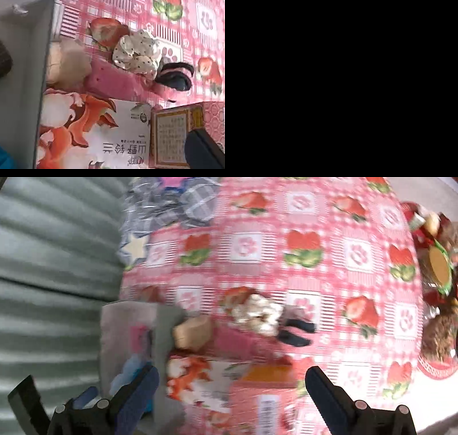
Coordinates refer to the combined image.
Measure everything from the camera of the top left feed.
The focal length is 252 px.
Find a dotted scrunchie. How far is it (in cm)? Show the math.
Pixel: (136, 52)
Edge pixels: (131, 72), (146, 31)
Size in the image = √((146 − 131)² + (72 − 31)²) = 44 px
Actual size ≈ 6.7 cm
Depth = focal length × actual size ÷ size in the image = 252 × 6.7 ÷ 44 = 38.4 cm
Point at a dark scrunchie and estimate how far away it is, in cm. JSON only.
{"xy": [175, 74], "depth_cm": 36.9}
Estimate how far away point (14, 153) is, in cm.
27.7
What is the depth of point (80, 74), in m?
0.32
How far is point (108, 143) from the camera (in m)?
0.27
